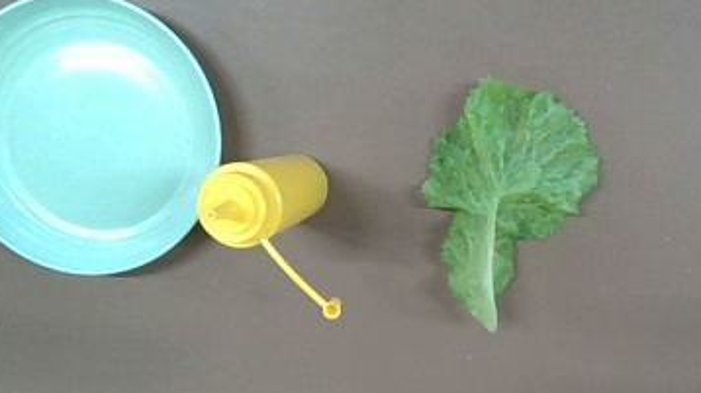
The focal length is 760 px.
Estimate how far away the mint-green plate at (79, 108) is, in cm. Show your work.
Actual size ≈ 19.8 cm
Opposite edges: (27, 259), (129, 5)
Apparent size = sqrt((129 - 27)^2 + (259 - 5)^2) = 274 px
Depth = focal length * actual size / apparent size = 760 * 19.8 / 274 = 54.9 cm
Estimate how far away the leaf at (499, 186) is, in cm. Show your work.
Actual size ≈ 13.9 cm
Opposite edges: (445, 263), (560, 102)
Apparent size = sqrt((560 - 445)^2 + (263 - 102)^2) = 198 px
Depth = focal length * actual size / apparent size = 760 * 13.9 / 198 = 53.4 cm
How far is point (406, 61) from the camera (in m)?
0.54
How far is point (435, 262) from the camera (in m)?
0.56
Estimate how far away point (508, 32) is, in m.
0.53
